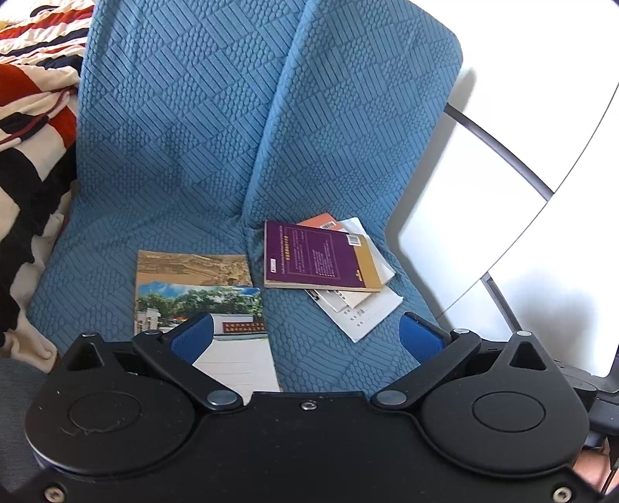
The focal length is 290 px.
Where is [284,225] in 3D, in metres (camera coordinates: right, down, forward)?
(-0.046, -0.041, 0.583)

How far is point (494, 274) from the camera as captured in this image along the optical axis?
0.548 meters

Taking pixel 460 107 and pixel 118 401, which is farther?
pixel 460 107

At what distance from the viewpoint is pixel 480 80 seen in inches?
20.86

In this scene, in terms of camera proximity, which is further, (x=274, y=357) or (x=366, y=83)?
(x=366, y=83)

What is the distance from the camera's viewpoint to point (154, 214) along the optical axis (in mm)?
492

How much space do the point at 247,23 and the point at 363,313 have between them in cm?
54.6

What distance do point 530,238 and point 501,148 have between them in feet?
0.687

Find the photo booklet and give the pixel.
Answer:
(200, 305)

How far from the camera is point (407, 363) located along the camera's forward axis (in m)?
0.465

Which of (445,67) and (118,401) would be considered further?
(445,67)

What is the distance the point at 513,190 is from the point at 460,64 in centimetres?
29.7

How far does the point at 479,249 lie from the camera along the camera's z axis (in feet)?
1.911

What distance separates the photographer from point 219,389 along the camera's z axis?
6.4 cm

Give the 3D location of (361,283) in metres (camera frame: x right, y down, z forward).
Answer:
(0.101, 0.071, 0.535)

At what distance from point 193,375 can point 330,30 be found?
1.624ft

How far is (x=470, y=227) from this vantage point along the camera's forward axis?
0.604m

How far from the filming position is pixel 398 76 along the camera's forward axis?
468mm
